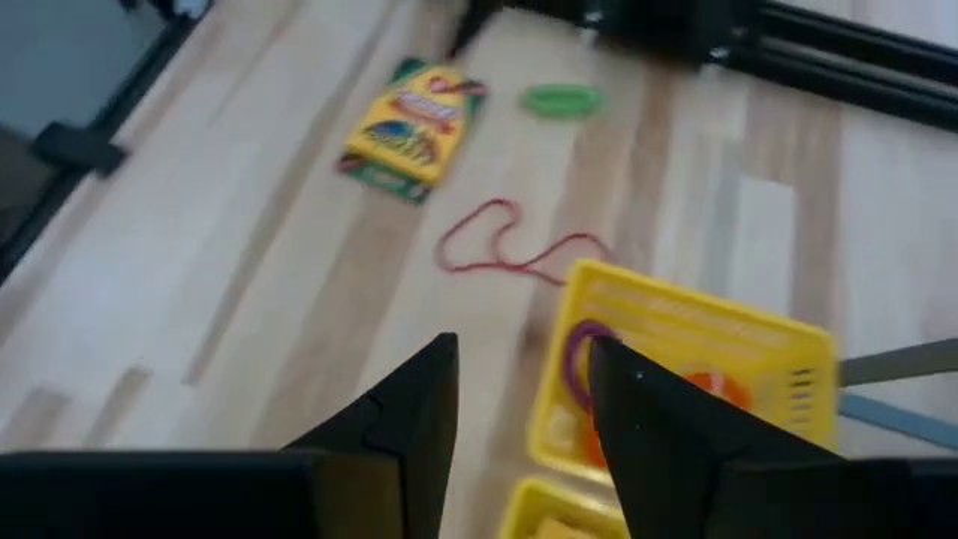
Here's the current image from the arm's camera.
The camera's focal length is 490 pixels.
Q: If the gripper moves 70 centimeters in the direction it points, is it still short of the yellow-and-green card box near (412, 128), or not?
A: No.
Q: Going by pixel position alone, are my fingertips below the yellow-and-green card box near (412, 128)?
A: Yes.
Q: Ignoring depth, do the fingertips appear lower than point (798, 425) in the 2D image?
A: No.
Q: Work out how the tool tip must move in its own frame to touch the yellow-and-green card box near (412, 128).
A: Left: 6.0 centimeters; up: 2.9 centimeters; forward: 27.5 centimeters.
